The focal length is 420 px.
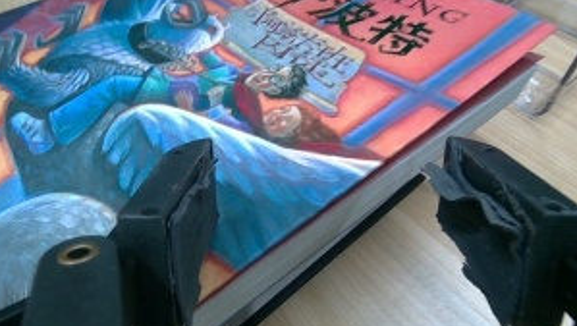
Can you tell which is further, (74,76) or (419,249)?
(419,249)

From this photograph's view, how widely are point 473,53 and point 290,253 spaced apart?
9.4 cm

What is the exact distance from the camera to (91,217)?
0.115 m

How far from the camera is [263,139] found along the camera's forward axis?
0.128 meters

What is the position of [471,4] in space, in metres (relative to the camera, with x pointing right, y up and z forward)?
(0.073, 0.063, 0.163)

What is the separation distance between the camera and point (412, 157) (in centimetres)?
12.9

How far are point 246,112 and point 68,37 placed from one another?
87 mm

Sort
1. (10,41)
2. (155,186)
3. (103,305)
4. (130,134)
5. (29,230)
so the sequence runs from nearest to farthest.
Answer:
(103,305) → (155,186) → (29,230) → (130,134) → (10,41)

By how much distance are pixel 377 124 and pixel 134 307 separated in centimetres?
8.7

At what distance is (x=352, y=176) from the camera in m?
0.116

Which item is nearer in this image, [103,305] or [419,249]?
[103,305]

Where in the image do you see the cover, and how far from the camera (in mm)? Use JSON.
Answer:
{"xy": [174, 80], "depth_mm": 149}

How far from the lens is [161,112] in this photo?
0.139 m

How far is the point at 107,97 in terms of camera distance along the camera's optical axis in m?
0.144

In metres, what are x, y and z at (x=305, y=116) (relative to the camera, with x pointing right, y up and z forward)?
(0.006, 0.015, 0.133)

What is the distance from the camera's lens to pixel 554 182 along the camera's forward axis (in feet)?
0.689

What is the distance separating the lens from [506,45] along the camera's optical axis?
0.471ft

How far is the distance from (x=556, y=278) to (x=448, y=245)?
124 mm
